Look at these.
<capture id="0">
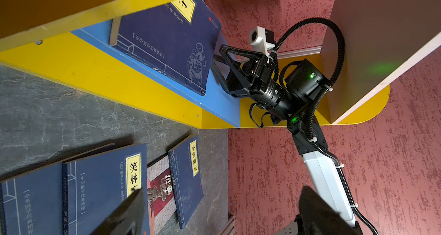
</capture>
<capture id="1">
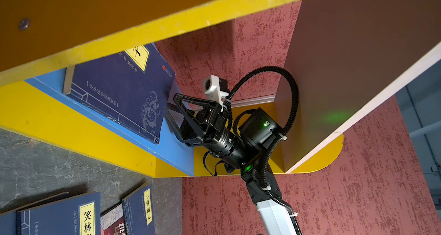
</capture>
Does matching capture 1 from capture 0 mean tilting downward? no
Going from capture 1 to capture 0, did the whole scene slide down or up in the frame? up
